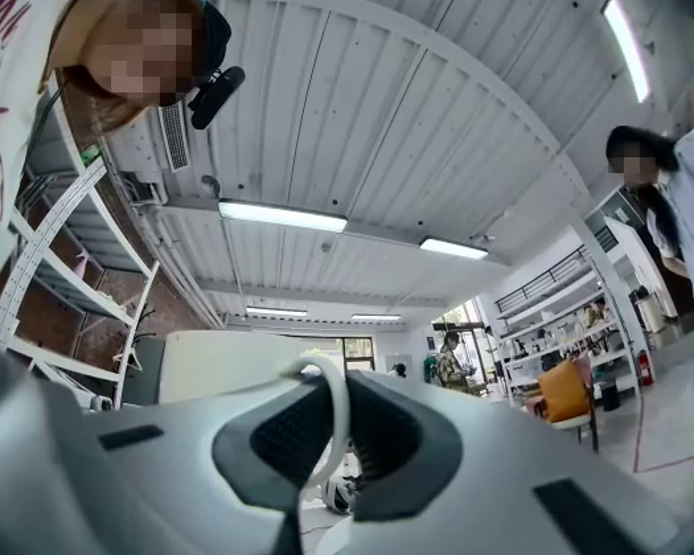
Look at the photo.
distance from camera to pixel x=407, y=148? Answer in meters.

1.62 m

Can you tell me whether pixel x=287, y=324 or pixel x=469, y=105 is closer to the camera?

Pixel x=469, y=105

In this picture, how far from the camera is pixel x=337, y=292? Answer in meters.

4.00 m

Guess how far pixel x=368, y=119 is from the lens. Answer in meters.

1.39 m

